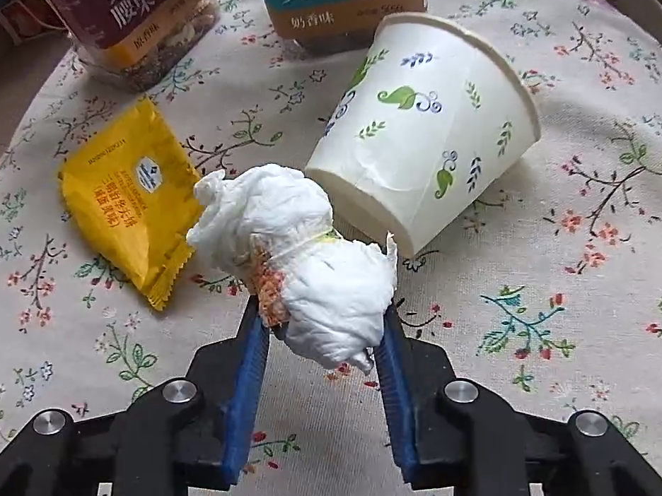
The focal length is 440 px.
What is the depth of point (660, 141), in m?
0.171
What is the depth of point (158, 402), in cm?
7.2
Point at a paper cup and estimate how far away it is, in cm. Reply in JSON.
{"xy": [435, 116], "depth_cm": 15.0}
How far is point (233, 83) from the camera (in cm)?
25.6
